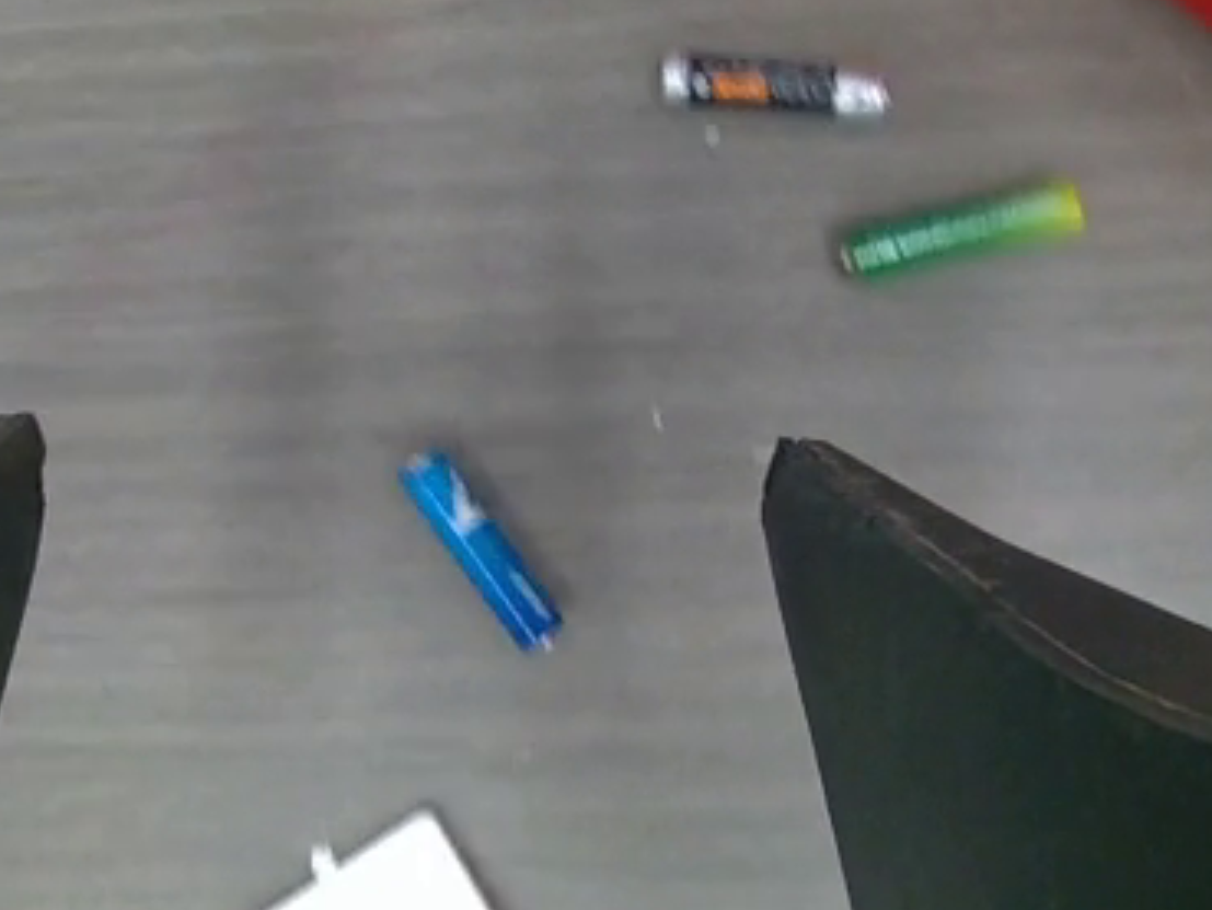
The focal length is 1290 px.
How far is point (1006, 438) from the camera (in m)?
0.24
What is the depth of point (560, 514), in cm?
25.3
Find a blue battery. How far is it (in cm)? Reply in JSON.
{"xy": [435, 481], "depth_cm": 25.1}
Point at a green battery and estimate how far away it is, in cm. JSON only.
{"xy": [1042, 211], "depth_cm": 23.9}
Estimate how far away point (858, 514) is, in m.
0.12
